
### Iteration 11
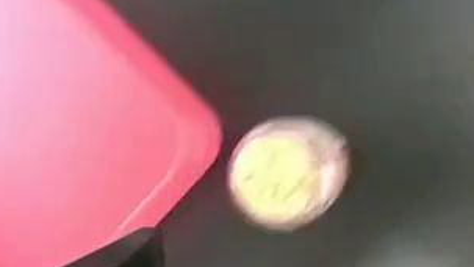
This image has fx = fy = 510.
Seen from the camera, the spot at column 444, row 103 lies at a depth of 209 millimeters.
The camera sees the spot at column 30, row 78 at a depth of 271 millimeters.
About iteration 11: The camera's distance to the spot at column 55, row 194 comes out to 269 millimeters.
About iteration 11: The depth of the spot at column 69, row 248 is 268 millimeters.

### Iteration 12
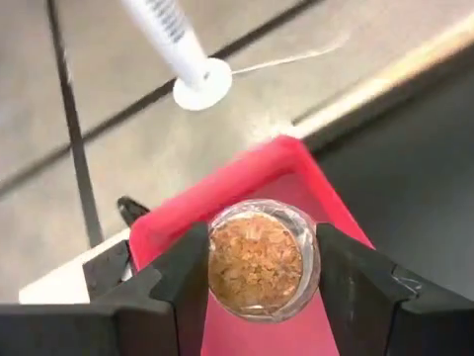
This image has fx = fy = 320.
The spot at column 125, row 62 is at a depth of 1809 millimeters.
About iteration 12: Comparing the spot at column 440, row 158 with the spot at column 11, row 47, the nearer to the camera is the spot at column 440, row 158.
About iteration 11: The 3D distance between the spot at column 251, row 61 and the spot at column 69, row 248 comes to 134 millimeters.
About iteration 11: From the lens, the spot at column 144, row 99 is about 251 millimeters away.
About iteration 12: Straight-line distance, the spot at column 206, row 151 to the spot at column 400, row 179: 1151 millimeters.
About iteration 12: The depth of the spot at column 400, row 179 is 311 millimeters.
